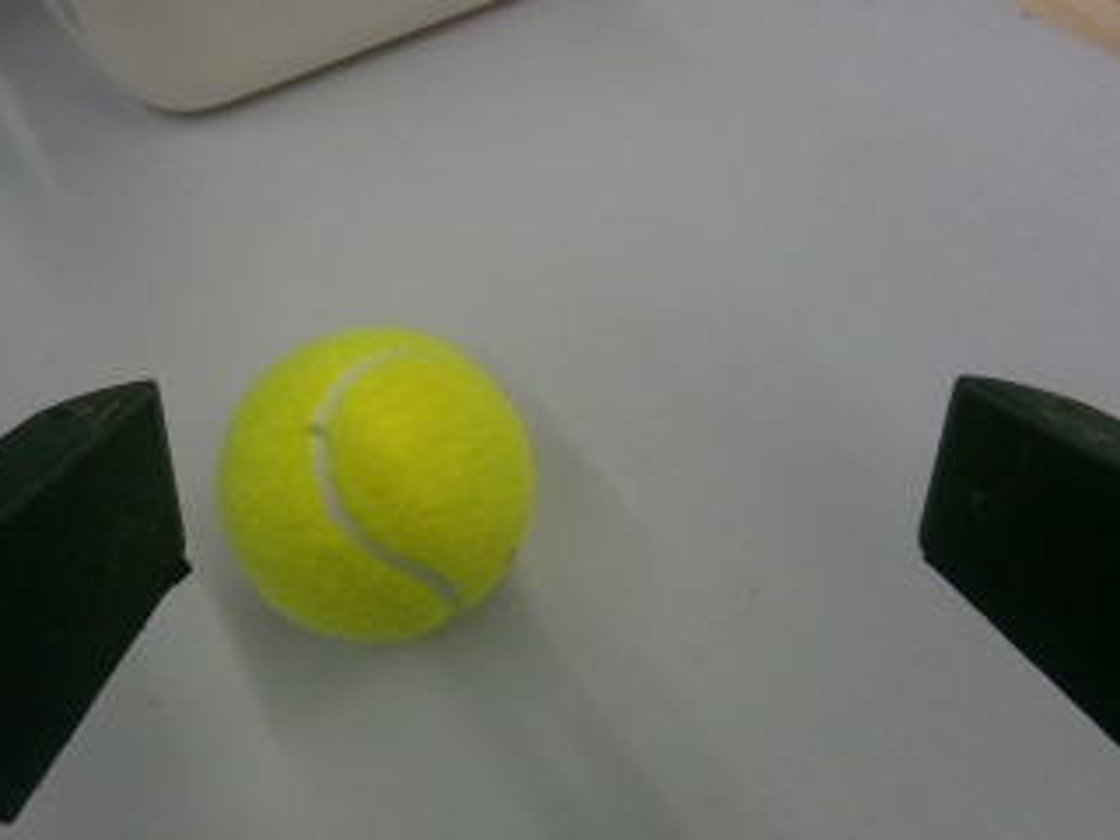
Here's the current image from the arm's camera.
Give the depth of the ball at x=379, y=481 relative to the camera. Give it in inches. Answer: The camera is 5.4 inches from the ball at x=379, y=481.
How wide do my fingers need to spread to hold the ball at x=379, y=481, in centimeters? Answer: It measures about 6.1 centimeters.
